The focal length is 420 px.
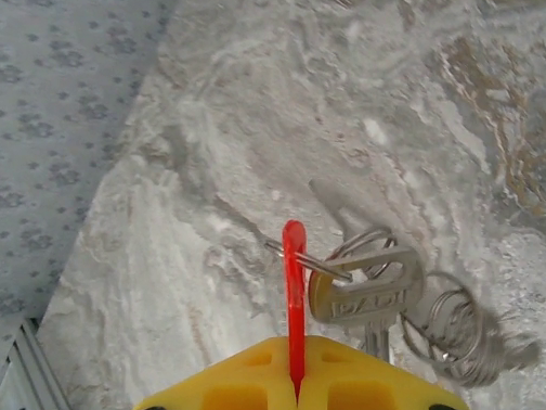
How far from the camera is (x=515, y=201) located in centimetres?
26.6

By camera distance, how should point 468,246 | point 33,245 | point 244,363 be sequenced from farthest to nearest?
point 33,245 → point 468,246 → point 244,363

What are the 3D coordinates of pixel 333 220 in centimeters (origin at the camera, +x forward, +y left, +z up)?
(35.8, -5.1, -1.3)

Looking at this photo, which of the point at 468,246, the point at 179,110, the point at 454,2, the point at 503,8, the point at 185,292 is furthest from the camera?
the point at 179,110

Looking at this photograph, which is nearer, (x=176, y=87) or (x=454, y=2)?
(x=454, y=2)

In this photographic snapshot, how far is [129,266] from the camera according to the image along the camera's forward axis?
1.806ft

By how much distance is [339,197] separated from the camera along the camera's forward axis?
0.358 metres

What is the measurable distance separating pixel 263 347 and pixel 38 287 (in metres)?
0.760

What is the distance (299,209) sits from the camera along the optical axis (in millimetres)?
385

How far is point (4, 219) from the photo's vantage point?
0.658 meters

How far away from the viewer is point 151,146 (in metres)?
0.590

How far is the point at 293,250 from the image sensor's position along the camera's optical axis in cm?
7.5

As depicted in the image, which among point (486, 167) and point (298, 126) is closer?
point (486, 167)

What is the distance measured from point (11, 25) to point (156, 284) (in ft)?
1.348

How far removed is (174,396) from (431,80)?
0.321 m

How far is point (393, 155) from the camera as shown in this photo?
33.3 centimetres

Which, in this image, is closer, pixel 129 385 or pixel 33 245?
pixel 129 385

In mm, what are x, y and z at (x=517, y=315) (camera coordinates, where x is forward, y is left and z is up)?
(250, -148, -67)

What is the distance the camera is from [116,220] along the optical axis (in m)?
0.603

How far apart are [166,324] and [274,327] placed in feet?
0.517

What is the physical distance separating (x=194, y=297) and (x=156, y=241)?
0.352 ft

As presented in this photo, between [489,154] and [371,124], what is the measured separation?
4.04 inches

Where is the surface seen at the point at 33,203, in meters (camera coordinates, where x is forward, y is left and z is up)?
(0.676, 0.376, 0.003)
